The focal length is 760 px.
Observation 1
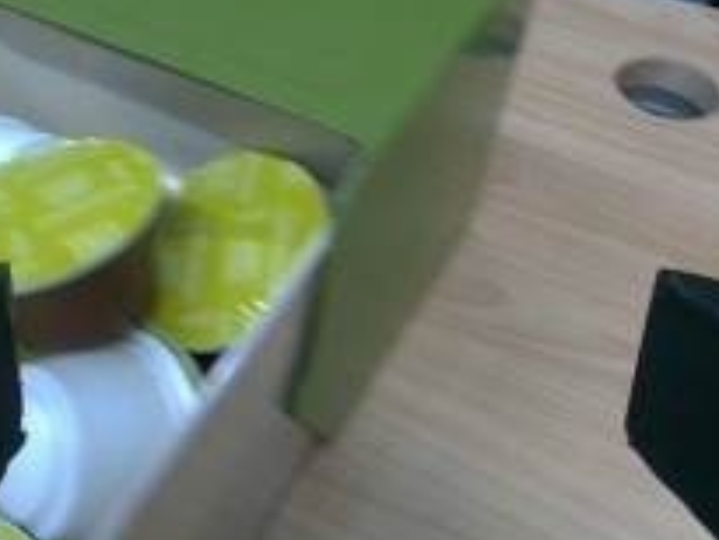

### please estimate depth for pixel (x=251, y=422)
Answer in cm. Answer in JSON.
{"answer_cm": 16.1}

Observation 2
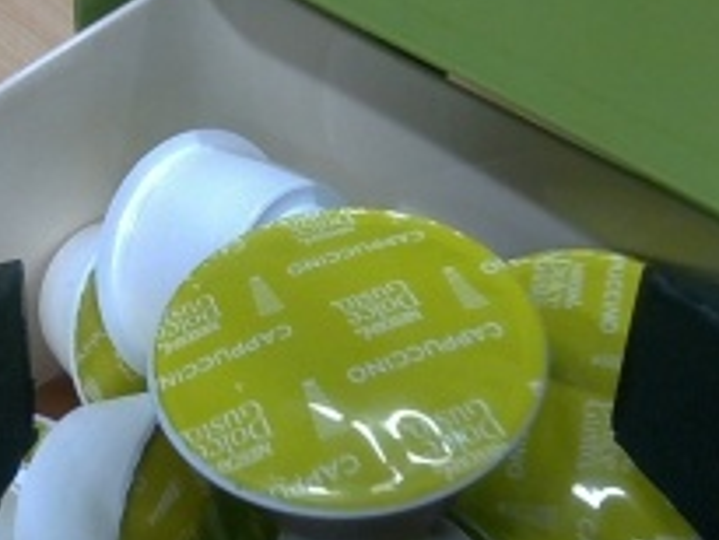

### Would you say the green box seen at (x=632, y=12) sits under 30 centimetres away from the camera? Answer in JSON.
{"answer": true}

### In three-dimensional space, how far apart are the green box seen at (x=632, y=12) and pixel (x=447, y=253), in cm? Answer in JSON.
{"answer_cm": 6.2}

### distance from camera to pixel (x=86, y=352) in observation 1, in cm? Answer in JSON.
{"answer_cm": 15.6}

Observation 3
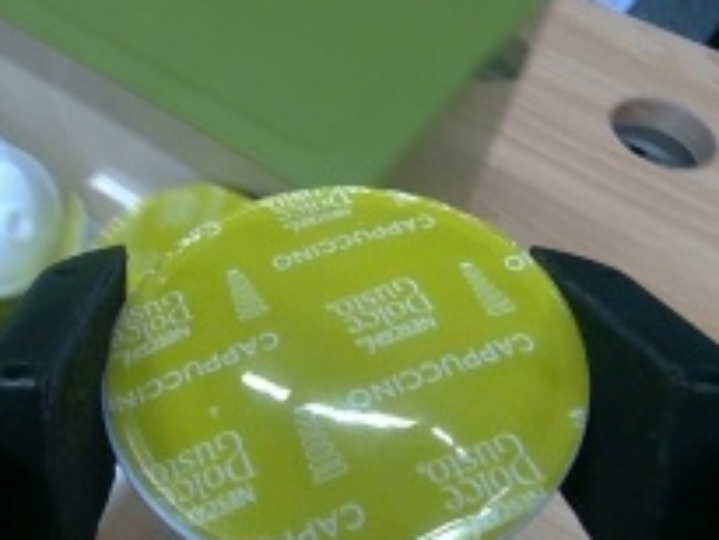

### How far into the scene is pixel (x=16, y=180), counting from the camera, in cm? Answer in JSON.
{"answer_cm": 17.2}

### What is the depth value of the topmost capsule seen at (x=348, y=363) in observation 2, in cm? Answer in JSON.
{"answer_cm": 9.9}

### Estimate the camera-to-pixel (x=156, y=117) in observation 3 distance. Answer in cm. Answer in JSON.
{"answer_cm": 16.8}

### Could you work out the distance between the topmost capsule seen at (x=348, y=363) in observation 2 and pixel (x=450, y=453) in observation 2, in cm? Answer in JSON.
{"answer_cm": 1.7}

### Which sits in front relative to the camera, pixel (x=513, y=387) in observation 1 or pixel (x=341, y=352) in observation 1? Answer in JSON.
{"answer": "pixel (x=341, y=352) in observation 1"}

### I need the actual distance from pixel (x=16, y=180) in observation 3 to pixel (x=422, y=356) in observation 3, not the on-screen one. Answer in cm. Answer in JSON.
{"answer_cm": 13.5}

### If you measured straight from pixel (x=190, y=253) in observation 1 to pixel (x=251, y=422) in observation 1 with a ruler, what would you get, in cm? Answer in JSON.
{"answer_cm": 4.3}

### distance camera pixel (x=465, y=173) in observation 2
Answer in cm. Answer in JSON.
{"answer_cm": 14.6}

